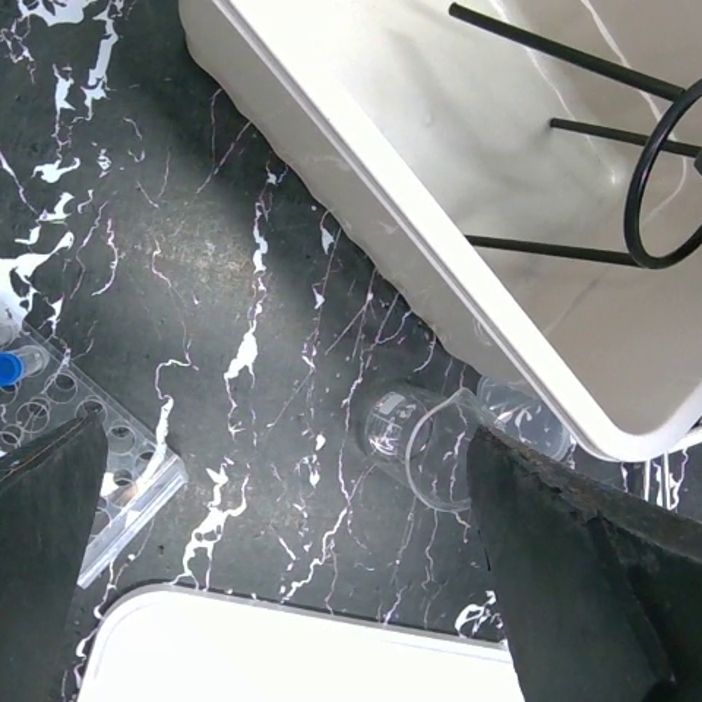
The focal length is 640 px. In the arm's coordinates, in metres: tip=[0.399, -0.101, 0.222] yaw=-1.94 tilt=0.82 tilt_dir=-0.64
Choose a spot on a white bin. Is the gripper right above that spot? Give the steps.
White bin: pixel (399, 103)
Where the gripper would land: (183, 355)
Error right in the image ≈ 0.123 m
Error up in the image ≈ 0.141 m
Image right, in the arm's axes = (cos(yaw), sin(yaw)) = (cos(-1.94), sin(-1.94)) = (-0.361, -0.933)
Image up, in the arm's axes = (-sin(yaw), cos(yaw)) = (0.933, -0.361)
Move = error right × image right + error up × image up = 0.123 × (-0.361, -0.933) + 0.141 × (0.933, -0.361) = (0.087, -0.166) m
Goal = tip + move = (0.399, -0.101) + (0.087, -0.166) = (0.486, -0.267) m
Length of the move = √(0.087² + (-0.166)²) = 0.187 m
Lined up (within 0.02 m)? 0.187 ≥ 0.02, so no
